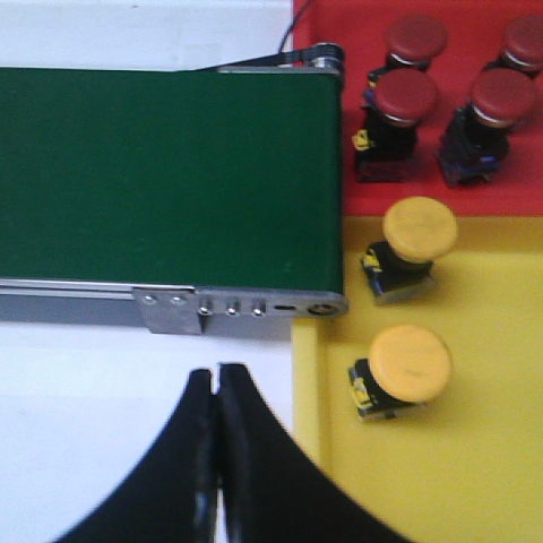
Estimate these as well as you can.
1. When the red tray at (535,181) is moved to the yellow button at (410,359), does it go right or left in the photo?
left
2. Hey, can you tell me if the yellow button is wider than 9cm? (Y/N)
N
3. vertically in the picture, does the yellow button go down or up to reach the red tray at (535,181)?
up
